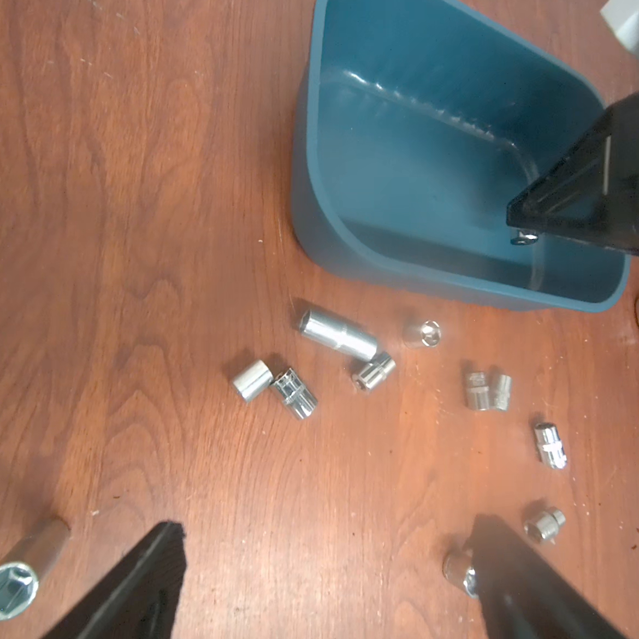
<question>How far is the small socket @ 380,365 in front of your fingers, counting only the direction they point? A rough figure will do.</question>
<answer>13 centimeters.</answer>
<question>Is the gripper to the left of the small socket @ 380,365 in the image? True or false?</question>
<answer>True.</answer>
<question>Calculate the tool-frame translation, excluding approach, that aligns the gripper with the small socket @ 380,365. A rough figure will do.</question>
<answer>Right 3 centimeters; down 4 centimeters.</answer>
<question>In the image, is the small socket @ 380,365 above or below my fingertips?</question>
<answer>Above.</answer>
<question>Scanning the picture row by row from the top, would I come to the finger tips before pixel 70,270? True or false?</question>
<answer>False.</answer>
